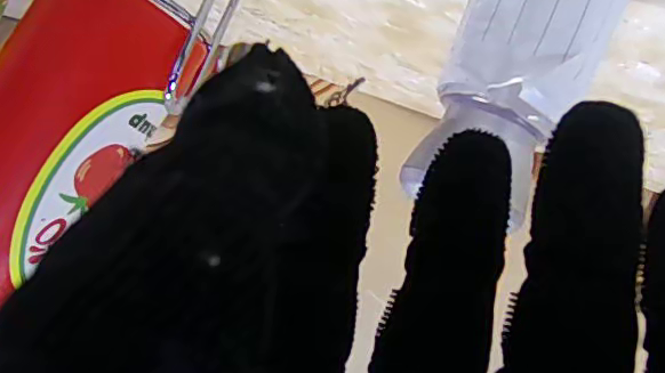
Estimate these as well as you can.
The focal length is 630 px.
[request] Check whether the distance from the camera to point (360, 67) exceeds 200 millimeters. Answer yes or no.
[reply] Yes
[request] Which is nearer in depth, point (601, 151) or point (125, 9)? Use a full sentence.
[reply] The nearer to the camera, of point (601, 151) and point (125, 9), is point (601, 151).
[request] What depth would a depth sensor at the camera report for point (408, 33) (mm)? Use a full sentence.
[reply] The camera sees point (408, 33) at a depth of 317 millimeters.
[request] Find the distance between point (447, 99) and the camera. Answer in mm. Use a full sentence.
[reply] Point (447, 99) lies at roughly 176 millimeters from the camera.
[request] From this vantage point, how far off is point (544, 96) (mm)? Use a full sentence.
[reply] Measured from the camera, point (544, 96) is 164 millimeters away.
